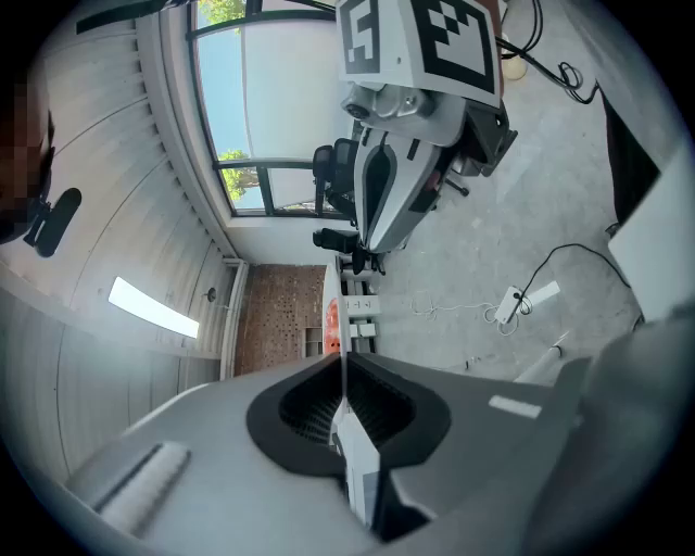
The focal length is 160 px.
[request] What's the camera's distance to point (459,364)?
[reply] I'd say 3.3 feet.
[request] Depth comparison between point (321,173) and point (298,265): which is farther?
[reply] Point (298,265) is further away.
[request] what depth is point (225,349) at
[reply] The camera is 6.3 feet from point (225,349).
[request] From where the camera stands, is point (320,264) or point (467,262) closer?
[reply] Point (467,262), I think.
